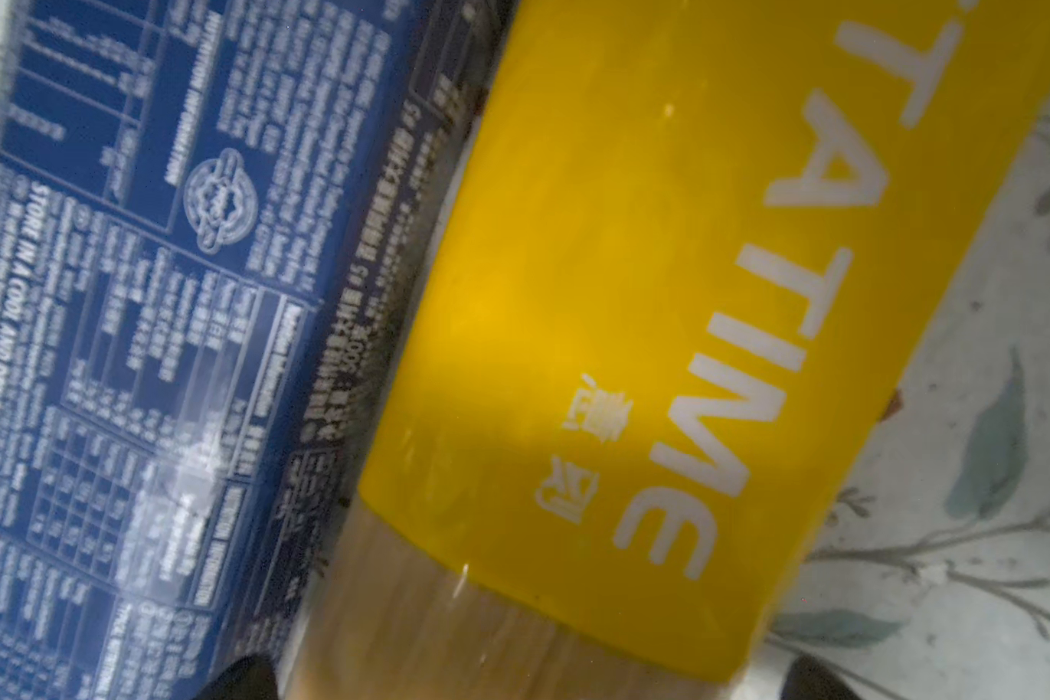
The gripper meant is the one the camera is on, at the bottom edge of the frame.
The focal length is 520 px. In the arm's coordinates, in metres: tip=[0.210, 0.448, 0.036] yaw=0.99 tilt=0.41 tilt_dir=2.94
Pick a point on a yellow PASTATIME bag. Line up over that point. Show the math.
Yellow PASTATIME bag: pixel (761, 116)
Where the gripper would land: (523, 687)
Offset right in the picture ≈ 0.036 m
Offset up in the picture ≈ 0.089 m
Picture right, in the arm's axes = (cos(yaw), sin(yaw)) = (cos(0.99), sin(0.99)) = (0.549, 0.836)
Picture up, in the arm's axes = (-sin(yaw), cos(yaw)) = (-0.836, 0.549)
Move = offset right · picture right + offset up · picture up = 0.036 · (0.549, 0.836) + 0.089 · (-0.836, 0.549) = (-0.055, 0.079) m
New position = tip + move = (0.210, 0.448) + (-0.055, 0.079) = (0.155, 0.527) m
Distance to move = √((-0.055)² + 0.079²) = 0.096 m
Lined up already (within 0.02 m)? 0.096 ≥ 0.02, so no
